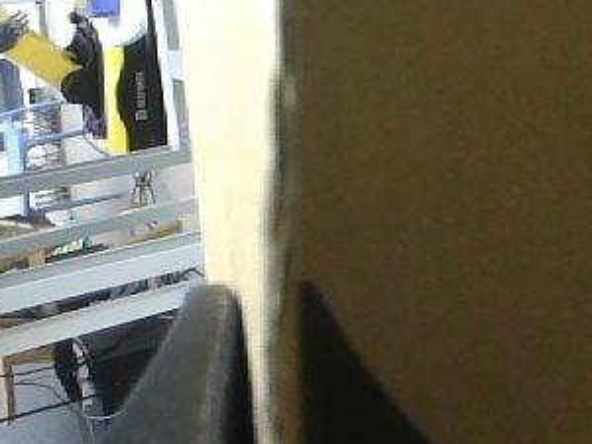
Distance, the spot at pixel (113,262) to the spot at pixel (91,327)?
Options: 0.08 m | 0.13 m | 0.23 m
0.23 m
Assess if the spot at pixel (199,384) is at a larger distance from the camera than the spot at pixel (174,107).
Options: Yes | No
No
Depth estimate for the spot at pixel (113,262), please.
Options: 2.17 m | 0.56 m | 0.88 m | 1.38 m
2.17 m
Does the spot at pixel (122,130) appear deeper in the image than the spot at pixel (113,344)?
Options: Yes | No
Yes
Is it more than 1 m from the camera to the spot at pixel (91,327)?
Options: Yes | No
Yes
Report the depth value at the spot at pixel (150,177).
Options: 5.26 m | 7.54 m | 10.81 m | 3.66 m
3.66 m
